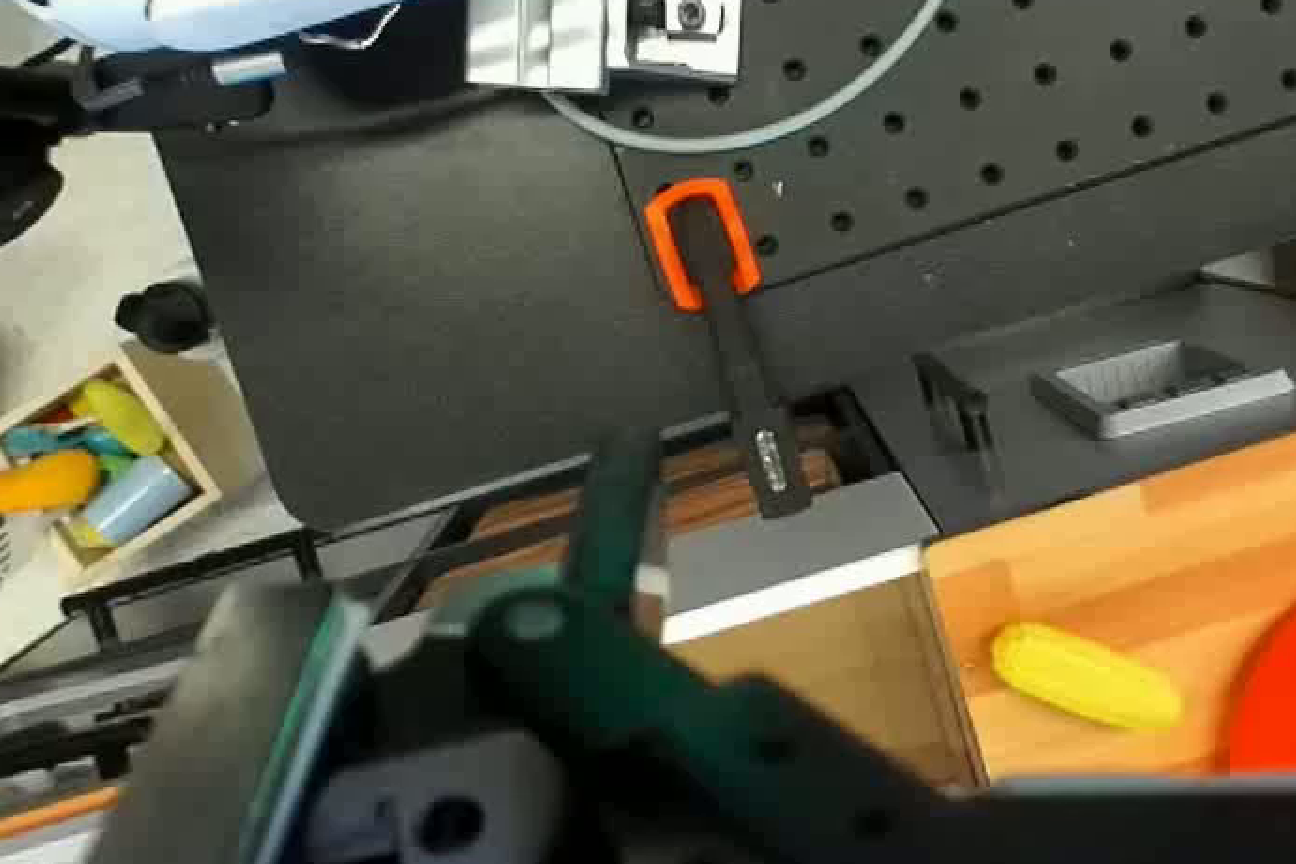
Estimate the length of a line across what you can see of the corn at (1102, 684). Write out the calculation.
True size ~ 9.1 cm
Endpoints: (994, 642), (1178, 715)
Size in the image = sqrt((1178 - 994)**2 + (715 - 642)**2) = 198 px
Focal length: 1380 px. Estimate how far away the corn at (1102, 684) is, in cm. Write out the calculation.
Depth = focal length * true size / size in the image = 1380 * 9.1 / 198 = 63.4 cm
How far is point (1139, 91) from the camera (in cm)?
45.0
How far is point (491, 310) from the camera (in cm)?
45.5
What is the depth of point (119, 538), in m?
1.07
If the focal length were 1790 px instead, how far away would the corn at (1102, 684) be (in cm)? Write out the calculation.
Depth = focal length * true size / size in the image = 1790 * 9.1 / 198 = 82.3 cm
